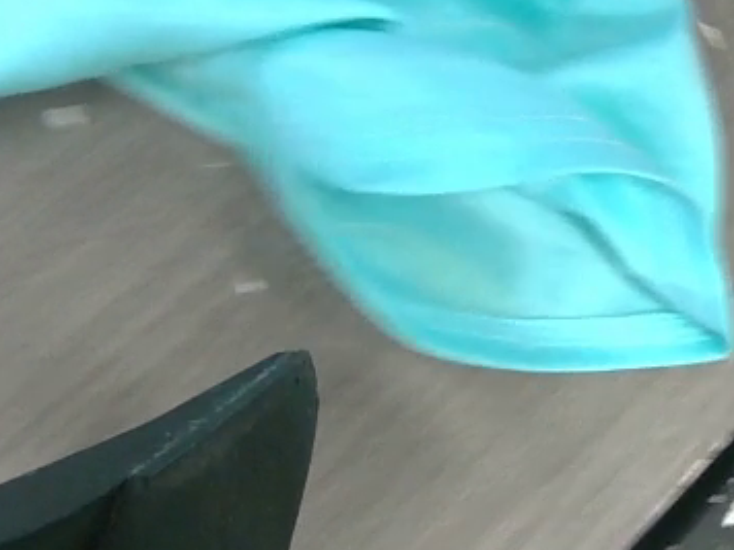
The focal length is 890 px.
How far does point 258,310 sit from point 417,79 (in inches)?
2.95

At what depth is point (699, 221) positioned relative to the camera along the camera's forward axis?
0.770 feet

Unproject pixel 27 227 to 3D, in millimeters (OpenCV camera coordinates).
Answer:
(-81, -12, 241)

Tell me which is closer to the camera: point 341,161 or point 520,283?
point 341,161

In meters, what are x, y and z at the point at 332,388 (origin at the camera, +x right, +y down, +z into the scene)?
(-0.008, 0.031, 0.248)

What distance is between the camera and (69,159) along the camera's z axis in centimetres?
24.3

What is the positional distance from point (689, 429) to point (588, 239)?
0.219 feet

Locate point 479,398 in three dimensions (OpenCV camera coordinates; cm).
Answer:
(3.2, 3.5, 25.2)

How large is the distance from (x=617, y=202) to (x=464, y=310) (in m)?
0.052

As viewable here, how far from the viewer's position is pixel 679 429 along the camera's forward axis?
25.6cm

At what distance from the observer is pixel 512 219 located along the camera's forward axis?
24.9 cm

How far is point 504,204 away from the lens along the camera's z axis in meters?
0.249

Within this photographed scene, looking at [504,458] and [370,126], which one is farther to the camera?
[504,458]

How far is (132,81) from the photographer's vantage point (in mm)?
242

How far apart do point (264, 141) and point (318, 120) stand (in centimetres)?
1.7

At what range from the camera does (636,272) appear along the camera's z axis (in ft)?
0.810

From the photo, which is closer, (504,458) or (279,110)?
(279,110)

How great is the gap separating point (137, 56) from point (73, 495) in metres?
0.141

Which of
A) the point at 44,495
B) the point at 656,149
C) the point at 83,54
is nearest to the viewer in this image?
the point at 44,495

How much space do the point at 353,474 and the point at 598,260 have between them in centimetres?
9.1

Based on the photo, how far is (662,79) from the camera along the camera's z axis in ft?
0.761

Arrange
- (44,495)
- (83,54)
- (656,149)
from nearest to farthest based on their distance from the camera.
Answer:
(44,495) < (83,54) < (656,149)

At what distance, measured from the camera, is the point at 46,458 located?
0.235 meters
